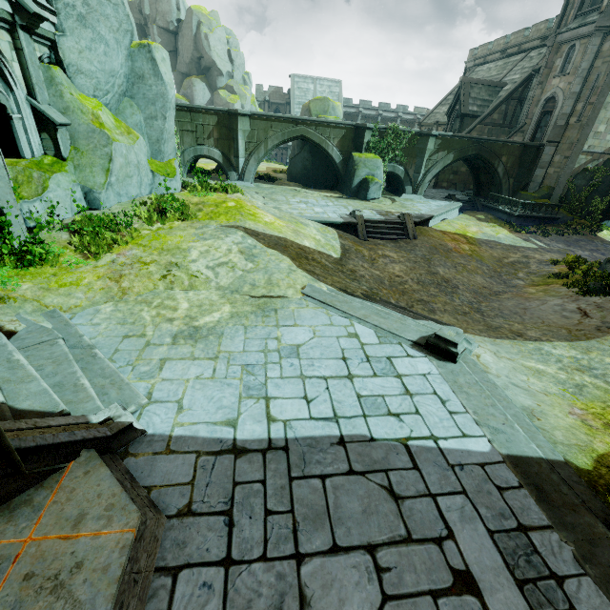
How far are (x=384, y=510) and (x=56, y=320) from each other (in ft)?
22.6

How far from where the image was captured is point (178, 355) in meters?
5.73

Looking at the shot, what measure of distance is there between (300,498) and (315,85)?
2397 inches

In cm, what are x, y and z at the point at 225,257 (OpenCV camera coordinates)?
(-237, -141, 909)

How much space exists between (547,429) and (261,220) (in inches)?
431

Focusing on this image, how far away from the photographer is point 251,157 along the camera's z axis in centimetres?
2298

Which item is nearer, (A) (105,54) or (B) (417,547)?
(B) (417,547)

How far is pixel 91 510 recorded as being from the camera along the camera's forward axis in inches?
123

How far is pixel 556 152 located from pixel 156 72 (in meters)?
30.3

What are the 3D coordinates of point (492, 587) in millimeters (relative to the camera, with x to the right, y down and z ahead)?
(1899, 2865, 3092)

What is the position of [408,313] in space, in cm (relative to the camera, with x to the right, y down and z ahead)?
(313, 25, 923)

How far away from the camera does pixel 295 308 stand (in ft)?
25.3

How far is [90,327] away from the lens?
6258mm

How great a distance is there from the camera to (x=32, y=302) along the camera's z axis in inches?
255

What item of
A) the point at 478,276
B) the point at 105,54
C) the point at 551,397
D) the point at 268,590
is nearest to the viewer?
the point at 268,590

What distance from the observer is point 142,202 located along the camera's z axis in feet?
35.9

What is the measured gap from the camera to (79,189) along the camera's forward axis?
9977 mm

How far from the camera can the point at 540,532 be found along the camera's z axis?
3.60 meters

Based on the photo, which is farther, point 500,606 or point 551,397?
point 551,397

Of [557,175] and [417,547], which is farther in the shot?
[557,175]

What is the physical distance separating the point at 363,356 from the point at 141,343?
4.41 metres

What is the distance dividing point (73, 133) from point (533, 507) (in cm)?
1452

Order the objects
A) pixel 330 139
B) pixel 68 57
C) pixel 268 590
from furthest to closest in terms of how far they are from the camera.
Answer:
pixel 330 139, pixel 68 57, pixel 268 590
